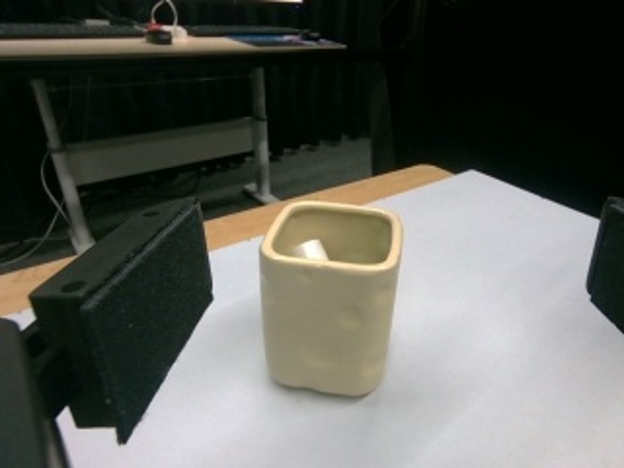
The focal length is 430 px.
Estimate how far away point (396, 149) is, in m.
1.633
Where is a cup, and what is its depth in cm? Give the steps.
Location: (332, 242)
Endpoints: (312, 388), (337, 203)
Size in pixels = sqrt((337 - 312)^2 + (388 - 203)^2) = 187 px
Physical size: about 12.6 cm
Distance from the camera = focal length * physical size / size in pixels = 430 * 12.6 / 187 = 29.0 cm
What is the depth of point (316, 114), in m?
2.619
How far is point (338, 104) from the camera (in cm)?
270.0
